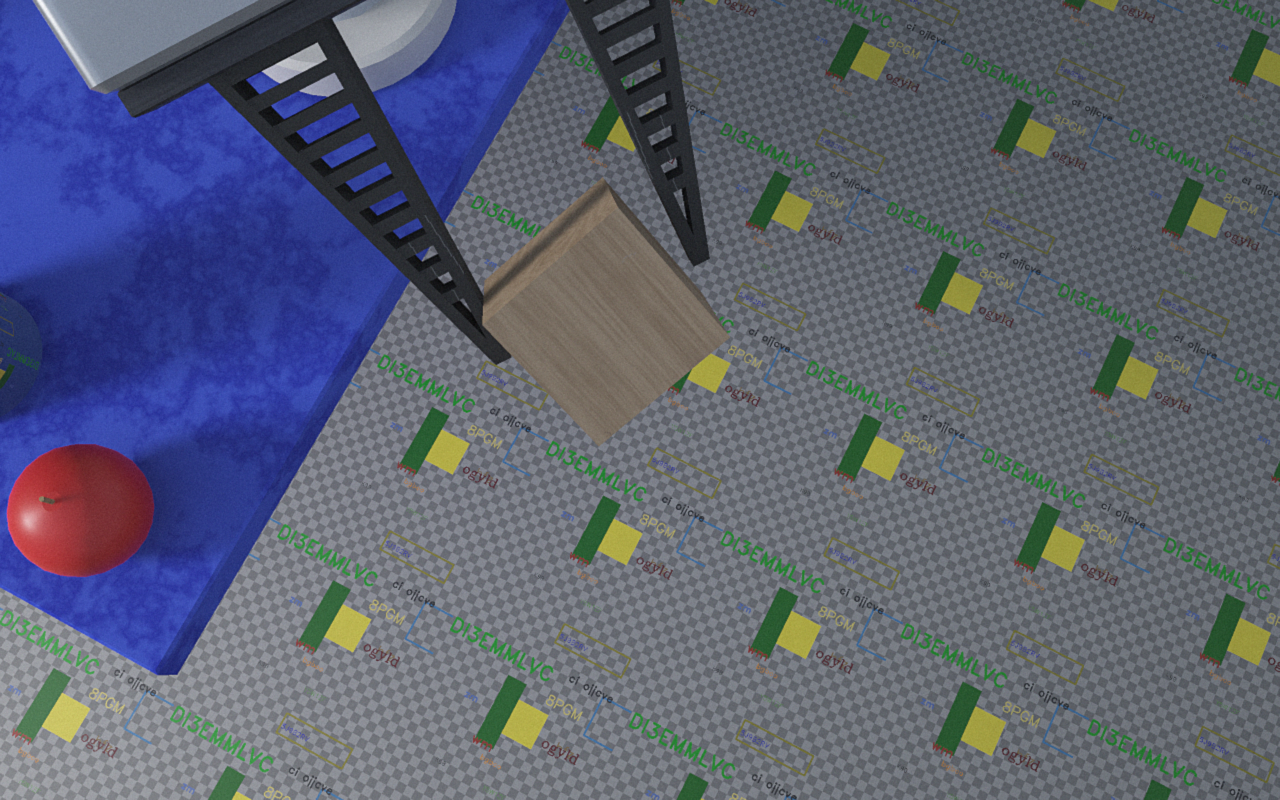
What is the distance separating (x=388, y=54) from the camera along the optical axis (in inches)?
25.11

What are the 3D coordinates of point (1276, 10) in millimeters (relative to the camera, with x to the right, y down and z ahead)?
(773, -473, 1408)

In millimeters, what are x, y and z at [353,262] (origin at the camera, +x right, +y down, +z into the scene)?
(-159, -76, 645)

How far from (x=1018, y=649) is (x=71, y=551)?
3.221ft

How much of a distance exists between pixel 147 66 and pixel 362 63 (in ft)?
1.416

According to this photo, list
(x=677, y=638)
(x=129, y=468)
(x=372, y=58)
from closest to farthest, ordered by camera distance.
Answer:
1. (x=129, y=468)
2. (x=372, y=58)
3. (x=677, y=638)

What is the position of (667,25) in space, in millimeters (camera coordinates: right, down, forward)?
(6, -79, 245)

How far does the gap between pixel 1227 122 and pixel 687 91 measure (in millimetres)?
641

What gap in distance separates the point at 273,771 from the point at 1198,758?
0.968 m

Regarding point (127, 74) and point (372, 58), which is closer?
point (127, 74)

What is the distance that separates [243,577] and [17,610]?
0.794ft

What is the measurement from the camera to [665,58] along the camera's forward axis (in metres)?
0.248

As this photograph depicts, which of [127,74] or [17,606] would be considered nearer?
[127,74]

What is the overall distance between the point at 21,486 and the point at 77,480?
2.8 centimetres

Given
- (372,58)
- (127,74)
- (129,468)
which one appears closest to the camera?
(127,74)

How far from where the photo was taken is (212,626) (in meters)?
1.242

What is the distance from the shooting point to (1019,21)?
4.605 feet

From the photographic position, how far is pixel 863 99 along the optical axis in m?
1.380

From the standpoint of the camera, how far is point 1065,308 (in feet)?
4.344

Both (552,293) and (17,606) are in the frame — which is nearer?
(552,293)

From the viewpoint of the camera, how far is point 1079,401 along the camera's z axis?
4.266ft

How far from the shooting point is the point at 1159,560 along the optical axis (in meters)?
1.262

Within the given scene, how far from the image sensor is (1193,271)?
1335 millimetres
